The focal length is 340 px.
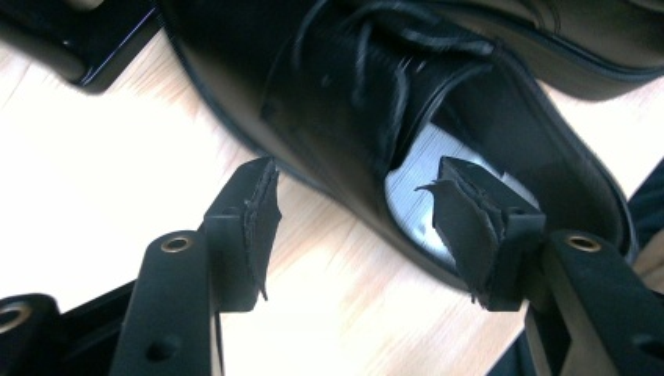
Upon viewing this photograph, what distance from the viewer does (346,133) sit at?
4.95 inches

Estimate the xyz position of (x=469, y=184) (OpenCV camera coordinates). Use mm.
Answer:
(37, -1, 92)

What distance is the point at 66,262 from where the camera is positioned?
211 millimetres

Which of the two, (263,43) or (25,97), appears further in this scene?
(25,97)

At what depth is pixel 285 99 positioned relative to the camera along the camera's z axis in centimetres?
14.5

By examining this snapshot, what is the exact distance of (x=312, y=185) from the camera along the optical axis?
19.1 cm

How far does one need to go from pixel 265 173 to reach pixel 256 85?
7.1cm

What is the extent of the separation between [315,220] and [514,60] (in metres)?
0.136

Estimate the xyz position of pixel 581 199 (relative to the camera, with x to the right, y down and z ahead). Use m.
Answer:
(0.104, 0.005, 0.141)

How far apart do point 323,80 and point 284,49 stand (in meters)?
0.025

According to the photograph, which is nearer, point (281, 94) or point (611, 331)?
point (611, 331)

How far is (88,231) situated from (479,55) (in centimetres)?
23.7

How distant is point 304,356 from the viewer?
0.690 feet

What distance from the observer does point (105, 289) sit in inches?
8.30

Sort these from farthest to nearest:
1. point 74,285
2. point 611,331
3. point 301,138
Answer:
point 74,285 → point 301,138 → point 611,331

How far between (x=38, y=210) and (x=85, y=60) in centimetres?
9.9

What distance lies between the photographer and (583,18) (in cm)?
15.9

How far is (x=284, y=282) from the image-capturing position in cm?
21.2

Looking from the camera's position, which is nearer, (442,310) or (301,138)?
(301,138)

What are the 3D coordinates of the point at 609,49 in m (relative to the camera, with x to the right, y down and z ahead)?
(0.141, -0.070, 0.171)

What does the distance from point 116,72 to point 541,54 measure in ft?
0.850

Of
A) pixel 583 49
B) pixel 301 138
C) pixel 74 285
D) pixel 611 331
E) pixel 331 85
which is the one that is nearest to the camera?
pixel 611 331

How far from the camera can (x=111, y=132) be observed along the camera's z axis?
0.708 ft
